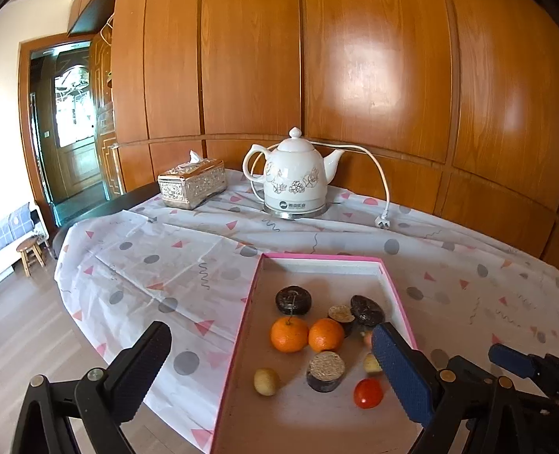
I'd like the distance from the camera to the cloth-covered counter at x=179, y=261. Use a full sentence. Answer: In this image, the depth of the cloth-covered counter at x=179, y=261 is roughly 16 inches.
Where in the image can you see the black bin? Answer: There isn't a black bin in this view.
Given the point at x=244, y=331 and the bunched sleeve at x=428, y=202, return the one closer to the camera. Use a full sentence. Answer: I can't see the bunched sleeve here.
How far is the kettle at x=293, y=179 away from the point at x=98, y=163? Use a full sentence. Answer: The actual distance between the kettle at x=293, y=179 and the point at x=98, y=163 is close to 107 inches.
